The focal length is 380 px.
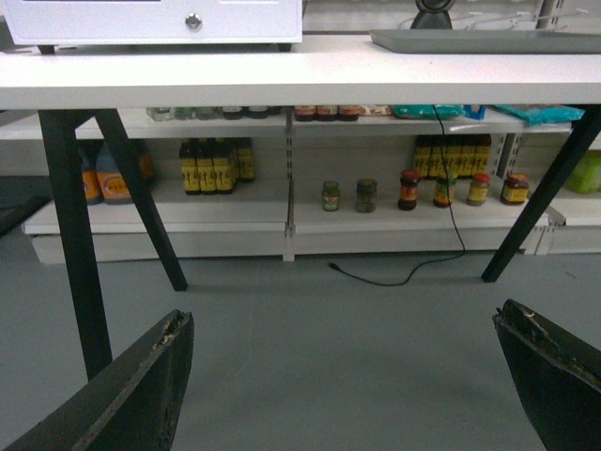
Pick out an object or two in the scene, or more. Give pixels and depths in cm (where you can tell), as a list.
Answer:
- white cash drawer [155,21]: 52.2 cm
- tray [488,39]

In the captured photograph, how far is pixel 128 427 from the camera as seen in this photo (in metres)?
0.073

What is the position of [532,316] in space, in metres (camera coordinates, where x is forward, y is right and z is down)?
(0.090, 0.055, 0.020)

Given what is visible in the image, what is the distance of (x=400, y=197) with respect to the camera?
1.351m

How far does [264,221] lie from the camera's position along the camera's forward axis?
4.249 ft

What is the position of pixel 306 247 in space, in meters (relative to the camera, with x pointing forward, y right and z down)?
(1.339, 0.001, 0.053)

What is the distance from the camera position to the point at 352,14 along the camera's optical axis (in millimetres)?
1324

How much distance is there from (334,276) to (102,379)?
4.065 ft

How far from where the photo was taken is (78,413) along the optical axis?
65mm

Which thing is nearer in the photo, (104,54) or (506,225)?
(104,54)

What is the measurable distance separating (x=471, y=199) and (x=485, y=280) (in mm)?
300

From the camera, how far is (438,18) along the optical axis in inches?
34.08

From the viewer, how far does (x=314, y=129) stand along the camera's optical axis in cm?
116.1

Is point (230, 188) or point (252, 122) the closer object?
point (252, 122)

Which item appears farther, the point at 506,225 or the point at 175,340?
the point at 506,225

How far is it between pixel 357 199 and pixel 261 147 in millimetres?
481

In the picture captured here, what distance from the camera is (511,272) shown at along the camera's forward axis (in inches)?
51.87

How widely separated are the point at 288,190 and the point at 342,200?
228mm
